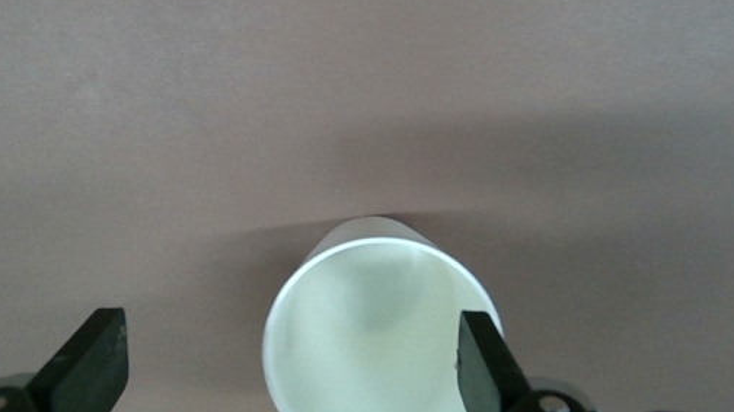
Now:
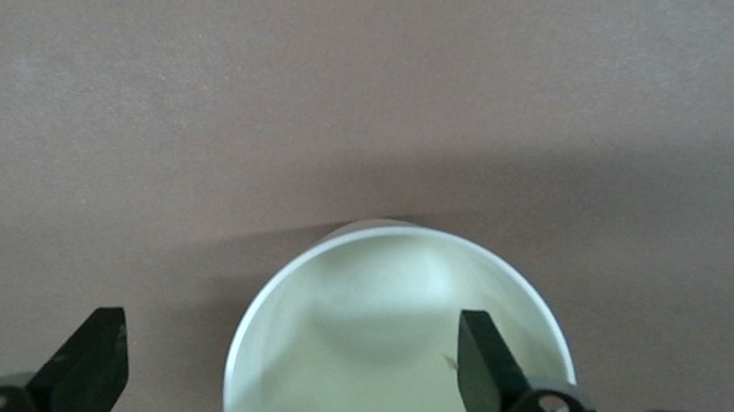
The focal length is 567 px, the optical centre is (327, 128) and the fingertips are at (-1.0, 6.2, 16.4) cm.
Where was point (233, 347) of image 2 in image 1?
[268, 322]
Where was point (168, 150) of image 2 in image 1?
[206, 159]
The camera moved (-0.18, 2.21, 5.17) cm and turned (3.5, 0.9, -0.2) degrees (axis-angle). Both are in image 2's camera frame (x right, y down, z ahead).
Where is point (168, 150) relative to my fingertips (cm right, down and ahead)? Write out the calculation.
Match in image 1: (206, 159)
Lens distortion: small
Without the rotation = (206, 159) rotated by (-3.5, -0.9, 0.2) degrees = (196, 194)
Parallax in y = 194 - 150 = 44 px
Pixels from centre = 194 - 128 = 66 px
Depth = (focal length · move down - pixels from centre · move ahead) / parallax = (567 · 2.21 - 66 · 5.17) / 44 = (1253.07 - 341.22) / 44 = 911.85 / 44 = 20.7 cm
Right of the camera = (x - centre x) · depth / focal length = (168 - 327) · 20.7 / 567 = -5.8 cm
Down from the camera = (y - centre y) · depth / focal length = (150 - 128) · 20.7 / 567 = 0.8 cm
Offset = (right, down, depth) - fingertips = (-5.8, 0.8, 20.7) - (-1.0, 6.2, 16.4) = (-4.8, -5.4, 4.3) cm
Would the fingertips close on that exact spot? no
